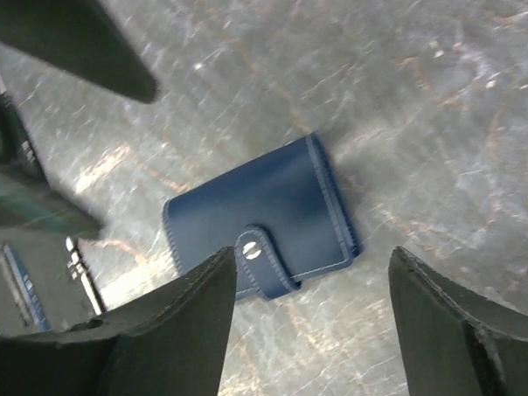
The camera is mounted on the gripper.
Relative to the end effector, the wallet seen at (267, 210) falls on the left.
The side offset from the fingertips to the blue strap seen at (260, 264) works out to 3.0 cm to the left.
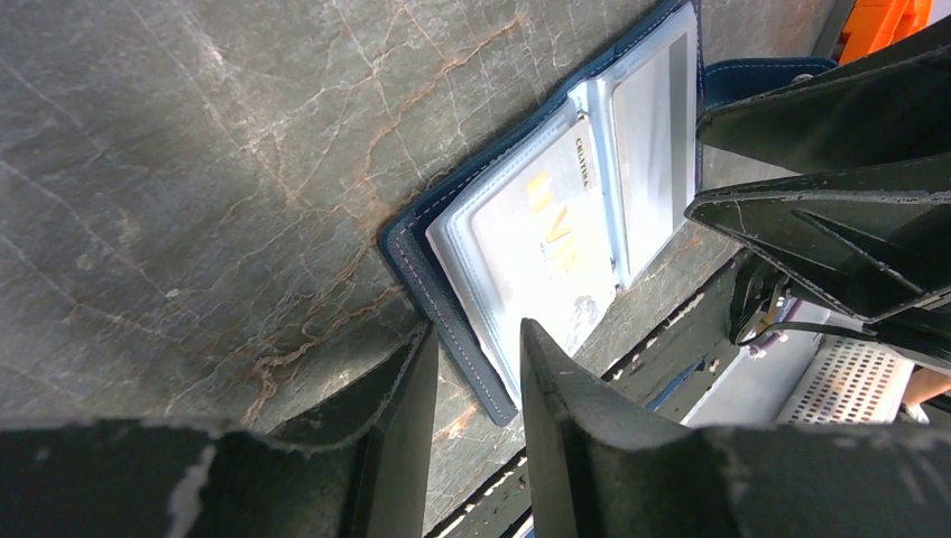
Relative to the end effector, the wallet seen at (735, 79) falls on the right.
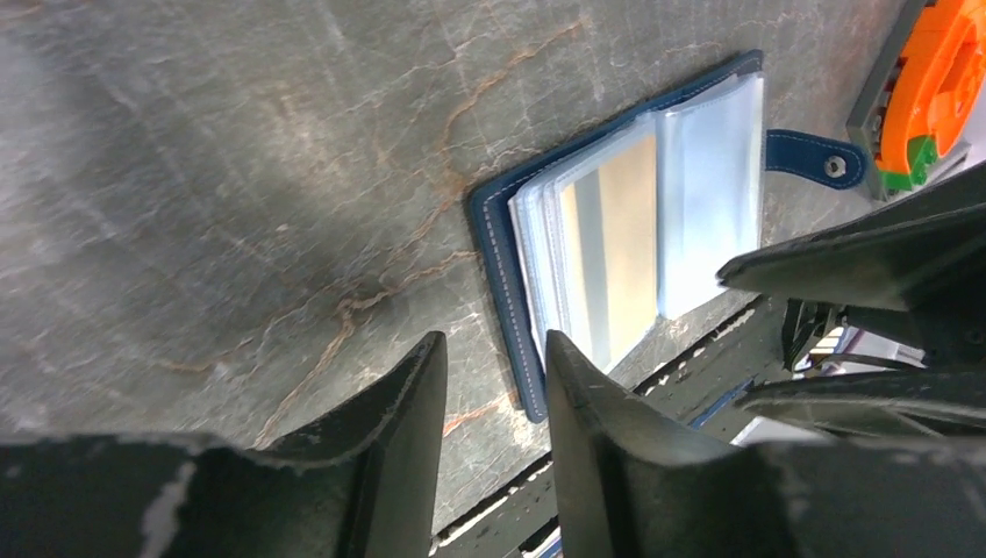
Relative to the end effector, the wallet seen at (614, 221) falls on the right.
